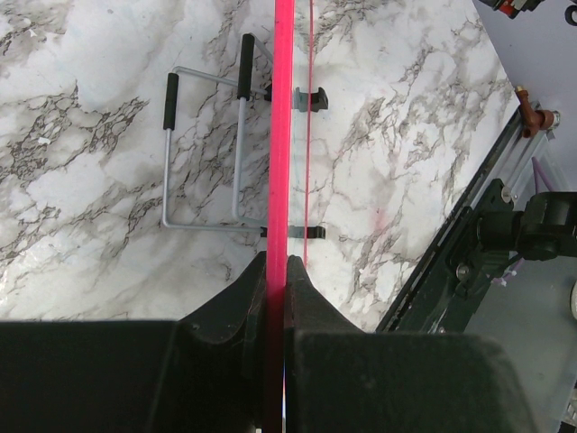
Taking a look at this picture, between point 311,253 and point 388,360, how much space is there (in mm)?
381

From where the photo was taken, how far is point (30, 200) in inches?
10.93

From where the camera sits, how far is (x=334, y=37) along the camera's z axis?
439 mm

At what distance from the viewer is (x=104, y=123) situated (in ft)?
1.00

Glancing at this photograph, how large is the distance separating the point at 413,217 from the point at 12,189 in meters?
0.46

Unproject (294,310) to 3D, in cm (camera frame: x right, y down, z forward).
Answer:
(0.1, 2.2, 8.8)

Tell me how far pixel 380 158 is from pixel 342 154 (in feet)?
0.21

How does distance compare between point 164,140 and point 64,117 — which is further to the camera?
point 164,140

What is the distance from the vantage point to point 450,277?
1.771 ft

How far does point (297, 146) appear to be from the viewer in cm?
40.3

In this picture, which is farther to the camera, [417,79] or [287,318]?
[417,79]

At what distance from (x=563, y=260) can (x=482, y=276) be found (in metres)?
0.30

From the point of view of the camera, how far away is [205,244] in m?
0.35

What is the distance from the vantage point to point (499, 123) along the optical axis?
625 mm

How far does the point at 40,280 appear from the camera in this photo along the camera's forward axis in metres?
0.28

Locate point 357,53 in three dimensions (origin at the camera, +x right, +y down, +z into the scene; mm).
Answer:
(87, -218, 457)

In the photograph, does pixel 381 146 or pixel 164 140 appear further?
pixel 381 146

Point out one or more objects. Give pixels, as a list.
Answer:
- grey wire stand (208, 153)
